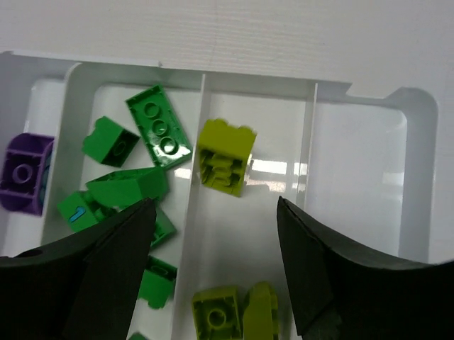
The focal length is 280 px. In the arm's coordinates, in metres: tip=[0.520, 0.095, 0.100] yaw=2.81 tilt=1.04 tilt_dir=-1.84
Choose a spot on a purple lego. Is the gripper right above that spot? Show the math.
Purple lego: pixel (27, 159)
Where the gripper would land: (229, 208)
Gap right in the picture: about -0.143 m
Gap up in the picture: about 0.034 m
Picture right, in the arm's axes = (cos(yaw), sin(yaw)) = (cos(2.81), sin(2.81)) = (-0.946, 0.326)
Picture up, in the arm's axes = (-sin(yaw), cos(yaw)) = (-0.326, -0.946)
Move = gap right * picture right + gap up * picture up = -0.143 * (-0.946, 0.326) + 0.034 * (-0.326, -0.946) = (0.124, -0.079) m
Target = tip + move = (0.520, 0.095) + (0.124, -0.079) = (0.644, 0.016) m
Length of the move = sqrt(0.124^2 + (-0.079)^2) = 0.147 m
Lined up (within 0.02 m)? 0.147 >= 0.02, so no
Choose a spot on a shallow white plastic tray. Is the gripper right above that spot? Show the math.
Shallow white plastic tray: pixel (347, 157)
Where the gripper would land: (229, 208)
Gap right in the picture: about 0.094 m
Gap up in the picture: about 0.040 m
Picture right, in the arm's axes = (cos(yaw), sin(yaw)) = (cos(2.81), sin(2.81)) = (-0.946, 0.326)
Picture up, in the arm's axes = (-sin(yaw), cos(yaw)) = (-0.326, -0.946)
Move = gap right * picture right + gap up * picture up = 0.094 * (-0.946, 0.326) + 0.040 * (-0.326, -0.946) = (-0.102, -0.007) m
Target = tip + move = (0.520, 0.095) + (-0.102, -0.007) = (0.418, 0.088) m
Length of the move = sqrt((-0.102)^2 + (-0.007)^2) = 0.102 m
Lined up (within 0.02 m)? 0.102 >= 0.02, so no
